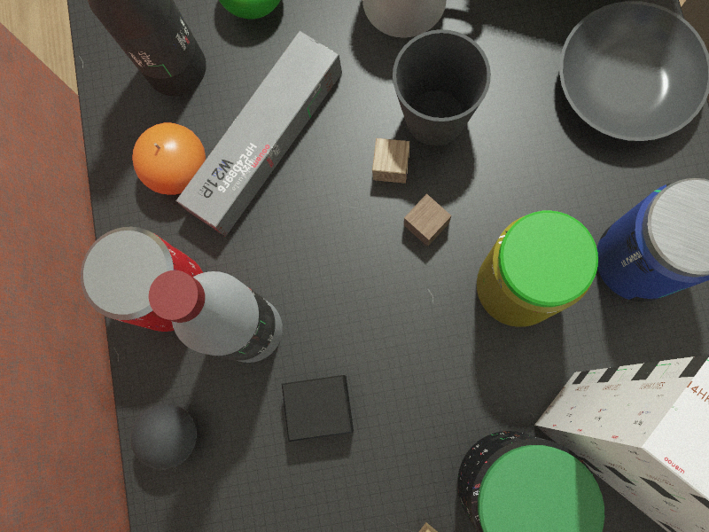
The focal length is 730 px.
Query: I need to know: is the cup @ x=440, y=84 over 100 centimetres from the camera? Write 1 for yes and 0 for no.
Result: 0
Query: Distance of the block @ x=317, y=408 from the lens?
Result: 61.6 centimetres.
Query: Quick one: the box @ x=261, y=133 or the jar @ x=537, y=269, which is farther out from the camera?
Result: The box.
Query: Point x=412, y=114 or point x=51, y=135, farther from camera?
Result: Point x=51, y=135.
Query: Find the distance between the block @ x=317, y=408 and the box @ x=261, y=133.
Result: 24.7 centimetres.
Query: Need to know the nearer one: point x=575, y=347 or point x=49, y=481.
Result: Point x=575, y=347.
Query: how far away is point x=128, y=118 from the camera in this shot
Result: 70.8 centimetres.
